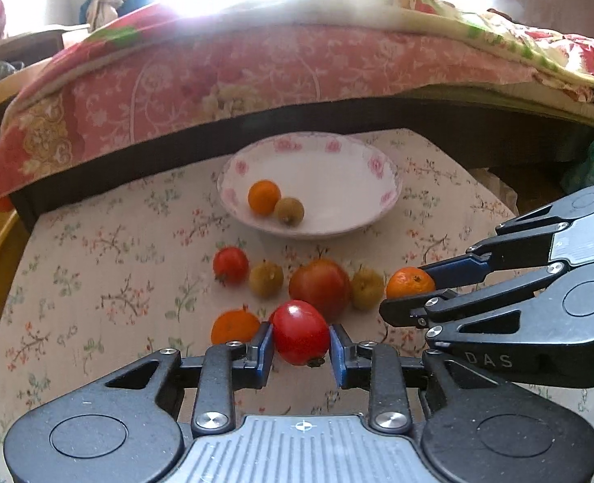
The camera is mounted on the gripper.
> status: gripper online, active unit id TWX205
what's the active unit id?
it's TWX205
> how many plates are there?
just one
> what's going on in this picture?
a black gripper is holding a round red fruit over a flowery cloth, with more small round produce and a plate nearby and a second gripper reaching in from the right.
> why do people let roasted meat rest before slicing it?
resting helps the meat hold on to its juices when you cut it.
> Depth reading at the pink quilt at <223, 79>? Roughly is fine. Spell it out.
three hundred thirty-two millimetres
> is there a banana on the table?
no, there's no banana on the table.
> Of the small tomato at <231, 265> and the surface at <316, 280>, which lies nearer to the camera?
the surface at <316, 280>
